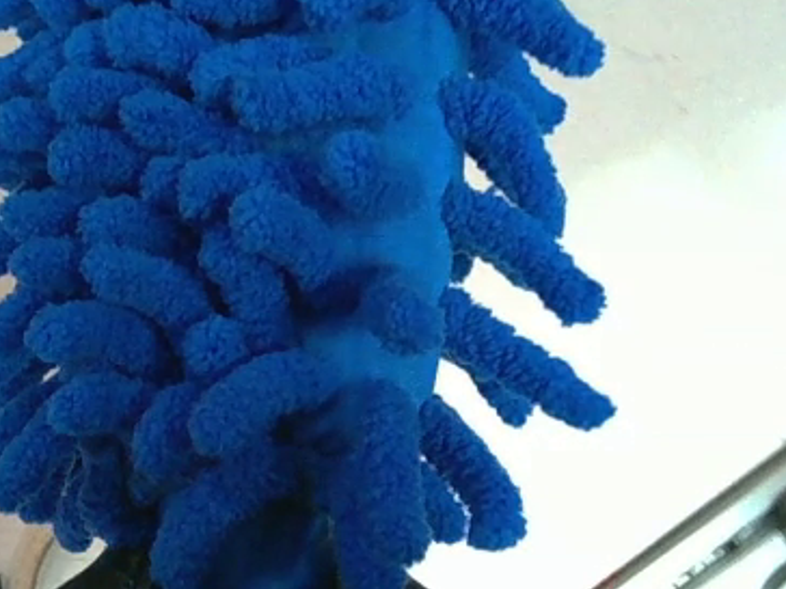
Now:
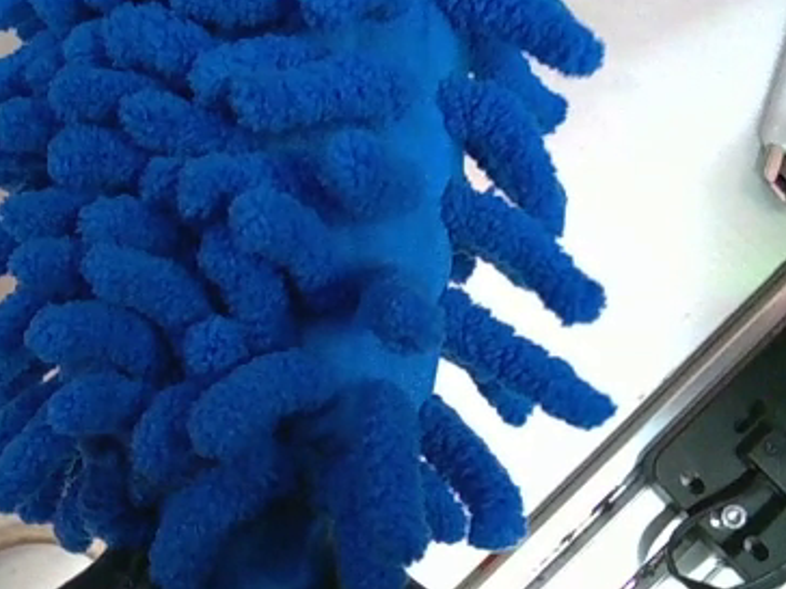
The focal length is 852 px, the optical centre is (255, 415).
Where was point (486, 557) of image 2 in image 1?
[594, 585]
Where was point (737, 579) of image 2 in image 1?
out of view
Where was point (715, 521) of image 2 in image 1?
out of view
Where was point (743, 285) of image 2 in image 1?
out of view
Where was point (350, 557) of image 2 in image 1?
on the gripper
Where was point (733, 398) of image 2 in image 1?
out of view
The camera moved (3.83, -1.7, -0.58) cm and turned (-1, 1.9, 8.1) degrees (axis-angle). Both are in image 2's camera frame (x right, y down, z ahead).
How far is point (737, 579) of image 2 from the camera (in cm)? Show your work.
Same point in image 1: out of view, so can't triangulate
Depth by eye ≈ 33.3 cm
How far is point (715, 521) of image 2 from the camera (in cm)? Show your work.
Same point in image 1: out of view, so can't triangulate
Depth by eye ≈ 32.7 cm
